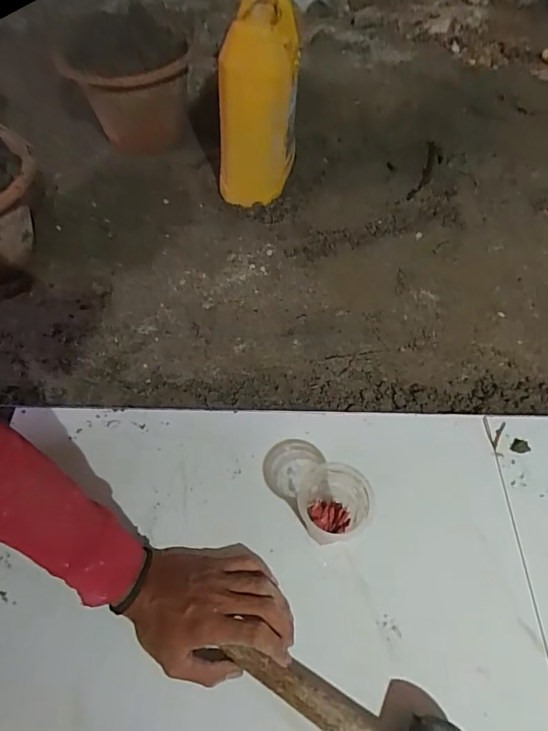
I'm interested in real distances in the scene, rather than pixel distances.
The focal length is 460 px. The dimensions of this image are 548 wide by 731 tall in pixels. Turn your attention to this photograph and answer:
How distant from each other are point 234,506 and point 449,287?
49.0 centimetres

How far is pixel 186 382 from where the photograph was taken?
634mm

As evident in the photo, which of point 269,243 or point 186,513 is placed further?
point 269,243

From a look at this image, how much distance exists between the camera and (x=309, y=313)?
0.705m

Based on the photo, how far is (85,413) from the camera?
58.8 centimetres

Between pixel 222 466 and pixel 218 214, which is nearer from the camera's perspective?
pixel 222 466

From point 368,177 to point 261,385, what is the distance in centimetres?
52.8

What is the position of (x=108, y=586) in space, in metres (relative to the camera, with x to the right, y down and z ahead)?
(-0.147, 0.196, 0.408)

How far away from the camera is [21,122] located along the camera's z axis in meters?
1.091

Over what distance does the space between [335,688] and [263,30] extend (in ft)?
2.628

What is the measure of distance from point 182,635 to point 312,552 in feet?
0.511

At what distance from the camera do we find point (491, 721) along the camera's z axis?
419 mm

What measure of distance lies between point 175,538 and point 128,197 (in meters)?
0.639

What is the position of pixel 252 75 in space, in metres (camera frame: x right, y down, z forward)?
(-0.034, -0.446, 0.709)

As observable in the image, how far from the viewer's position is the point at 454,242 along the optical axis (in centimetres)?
79.0

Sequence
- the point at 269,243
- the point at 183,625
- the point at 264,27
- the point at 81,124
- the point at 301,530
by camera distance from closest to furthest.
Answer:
the point at 183,625
the point at 301,530
the point at 264,27
the point at 269,243
the point at 81,124

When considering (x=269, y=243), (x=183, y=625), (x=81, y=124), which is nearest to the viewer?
(x=183, y=625)

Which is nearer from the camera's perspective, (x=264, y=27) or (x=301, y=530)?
(x=301, y=530)

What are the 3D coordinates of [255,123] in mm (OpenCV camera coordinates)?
(-32, -417, 792)

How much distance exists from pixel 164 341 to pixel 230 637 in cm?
40.5

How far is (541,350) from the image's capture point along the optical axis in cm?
67.8

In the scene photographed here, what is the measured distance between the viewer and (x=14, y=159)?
0.720m

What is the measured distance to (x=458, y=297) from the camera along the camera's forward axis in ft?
2.401
